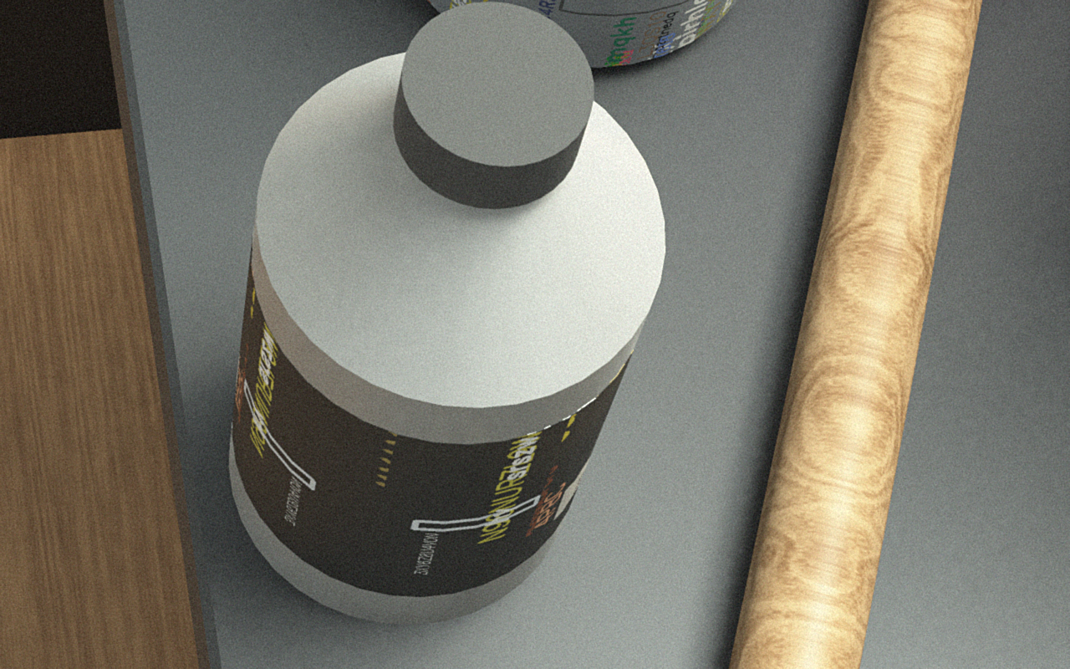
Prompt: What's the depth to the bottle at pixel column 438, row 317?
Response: about 413 mm

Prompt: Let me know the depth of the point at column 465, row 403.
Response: about 420 mm

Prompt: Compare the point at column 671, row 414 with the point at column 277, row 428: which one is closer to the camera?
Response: the point at column 277, row 428

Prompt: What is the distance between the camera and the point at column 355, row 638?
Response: about 504 mm

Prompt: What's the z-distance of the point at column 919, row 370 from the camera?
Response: about 551 mm

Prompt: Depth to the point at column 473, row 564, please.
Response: about 484 mm

